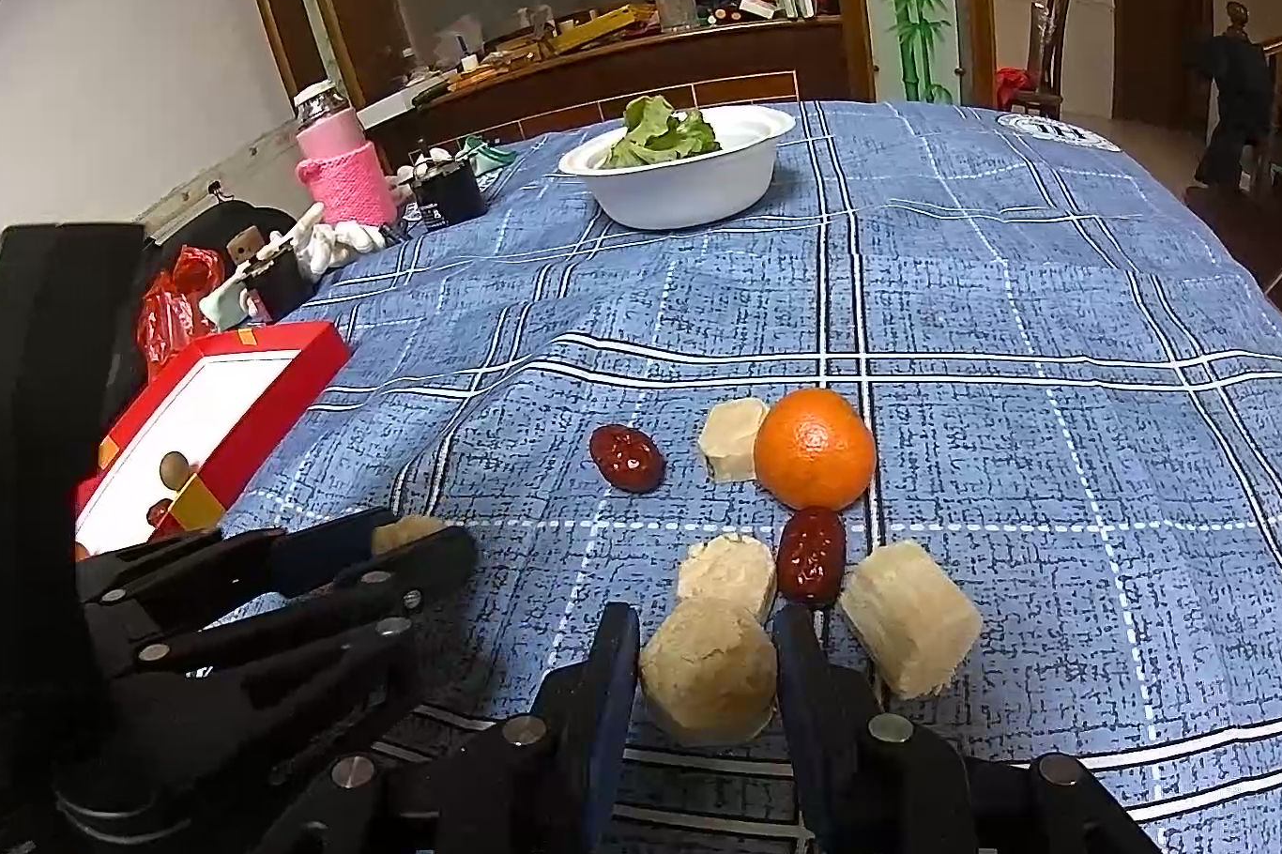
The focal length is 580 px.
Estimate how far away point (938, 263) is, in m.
0.24
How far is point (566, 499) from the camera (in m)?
0.19
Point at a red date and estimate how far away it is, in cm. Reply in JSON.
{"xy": [626, 455], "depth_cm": 18.1}
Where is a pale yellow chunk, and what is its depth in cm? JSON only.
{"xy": [918, 624], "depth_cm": 11.3}
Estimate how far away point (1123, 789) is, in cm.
9.2
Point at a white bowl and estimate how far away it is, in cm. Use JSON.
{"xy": [704, 188], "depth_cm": 29.7}
